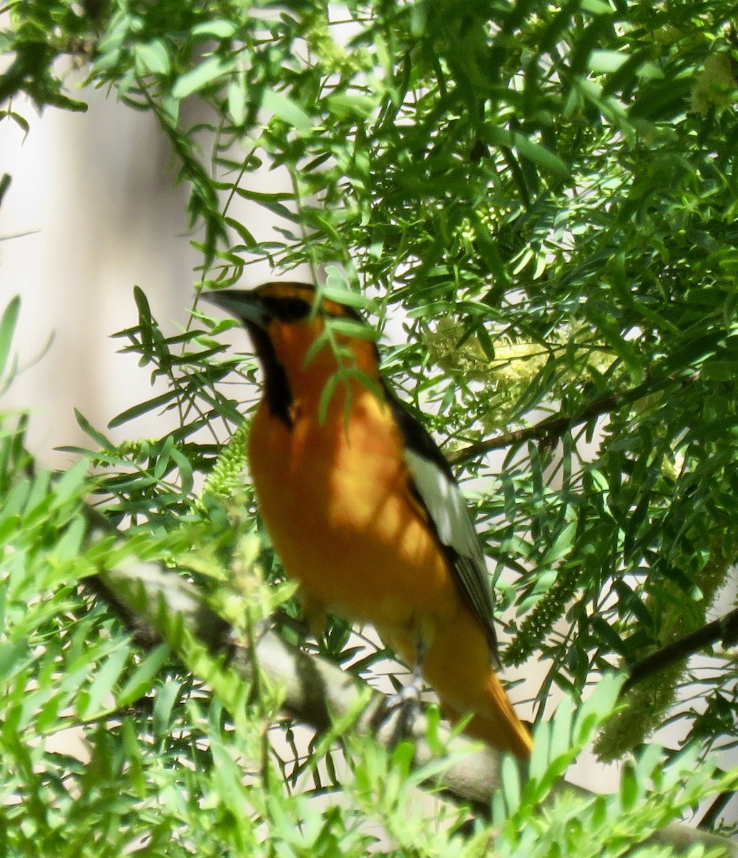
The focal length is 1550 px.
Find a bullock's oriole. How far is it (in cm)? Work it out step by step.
Position in the image: (367, 506)
Endpoints: (250, 290), (522, 756)
Size in pixels = √((522 - 250)² + (756 - 290)²) = 540 px
Actual size ≈ 16.3 cm
Depth = focal length × actual size / size in pixels = 1550 × 16.3 / 540 = 46.8 cm
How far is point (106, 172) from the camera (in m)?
0.61
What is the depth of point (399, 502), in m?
0.47
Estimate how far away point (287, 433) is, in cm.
45.4
